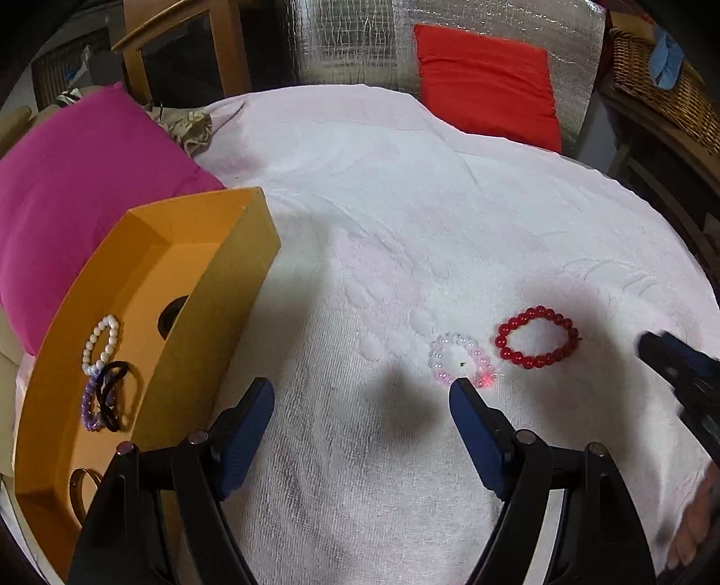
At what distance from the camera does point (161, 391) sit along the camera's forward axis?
0.369 ft

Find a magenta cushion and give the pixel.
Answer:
(90,189)

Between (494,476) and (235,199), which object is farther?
(235,199)

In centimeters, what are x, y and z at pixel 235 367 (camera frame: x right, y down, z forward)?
(-8.6, 4.0, 17.5)

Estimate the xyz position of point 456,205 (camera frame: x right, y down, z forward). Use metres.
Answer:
(0.104, -0.111, 0.270)

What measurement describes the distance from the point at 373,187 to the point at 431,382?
234 millimetres

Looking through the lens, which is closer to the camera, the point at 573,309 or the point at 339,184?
the point at 573,309

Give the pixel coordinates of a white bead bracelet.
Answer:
(102,338)

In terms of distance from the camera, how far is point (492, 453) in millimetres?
70

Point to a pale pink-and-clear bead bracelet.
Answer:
(458, 362)

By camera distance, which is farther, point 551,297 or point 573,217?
point 573,217

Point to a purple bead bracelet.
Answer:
[90,400]

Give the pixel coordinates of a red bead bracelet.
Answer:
[535,338]

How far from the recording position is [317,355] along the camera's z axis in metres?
0.178

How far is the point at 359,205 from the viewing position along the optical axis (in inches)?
10.94

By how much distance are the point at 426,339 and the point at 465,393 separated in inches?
3.47

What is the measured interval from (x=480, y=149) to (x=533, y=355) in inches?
14.59

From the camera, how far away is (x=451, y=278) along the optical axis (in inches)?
8.34

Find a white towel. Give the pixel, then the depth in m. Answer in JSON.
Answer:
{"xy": [405, 224], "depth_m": 0.253}

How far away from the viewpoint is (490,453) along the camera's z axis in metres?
0.072

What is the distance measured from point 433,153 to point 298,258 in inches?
10.08

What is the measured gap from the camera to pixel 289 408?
0.158 metres

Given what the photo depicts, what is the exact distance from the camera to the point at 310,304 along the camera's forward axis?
7.92 inches
